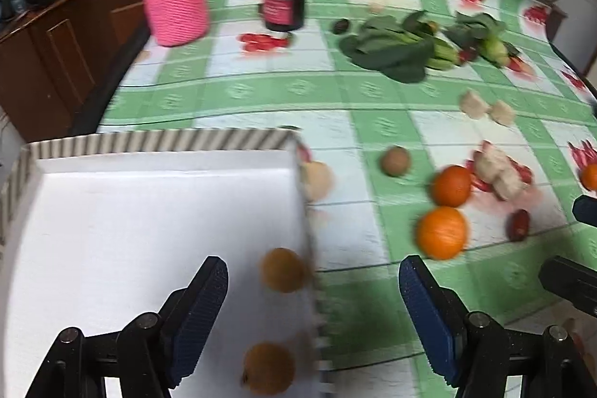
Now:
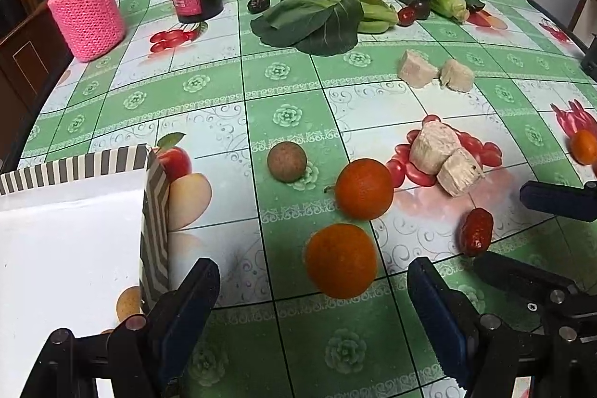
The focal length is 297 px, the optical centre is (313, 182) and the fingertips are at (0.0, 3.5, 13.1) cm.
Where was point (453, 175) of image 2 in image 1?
[507, 185]
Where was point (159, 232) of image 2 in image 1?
[303, 205]
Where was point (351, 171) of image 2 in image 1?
[450, 172]
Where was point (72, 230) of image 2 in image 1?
[189, 198]
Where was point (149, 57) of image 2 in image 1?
[243, 54]
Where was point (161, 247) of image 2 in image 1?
[306, 217]
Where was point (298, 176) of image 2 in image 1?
[401, 173]
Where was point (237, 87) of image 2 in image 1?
[339, 97]
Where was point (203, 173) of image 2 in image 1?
[323, 162]
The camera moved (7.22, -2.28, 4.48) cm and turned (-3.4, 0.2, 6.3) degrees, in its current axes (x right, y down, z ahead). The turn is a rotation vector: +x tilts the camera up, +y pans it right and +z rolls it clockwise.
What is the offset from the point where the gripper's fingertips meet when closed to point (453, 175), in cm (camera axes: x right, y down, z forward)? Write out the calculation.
In image 1: (507, 185)
Lens distortion: too large to triangulate
Depth: about 15.0 cm
Right of the camera: about 7.7 cm
Down from the camera: about -0.3 cm
Offset = (right, down, depth) - fingertips = (7.7, -0.3, 15.0) - (0.0, 3.5, 13.1) = (7.7, -3.8, 1.9) cm
Between the fingers? no
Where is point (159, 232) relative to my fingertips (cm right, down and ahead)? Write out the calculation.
In image 1: (303, 205)
Lens distortion: too large to triangulate
Depth: about 13.8 cm
Right of the camera: about -8.0 cm
Down from the camera: about 2.6 cm
Offset = (right, down, depth) - fingertips = (-8.0, 2.6, 13.8) - (0.0, 3.5, 13.1) = (-8.0, -0.9, 0.7) cm
Between the fingers? no
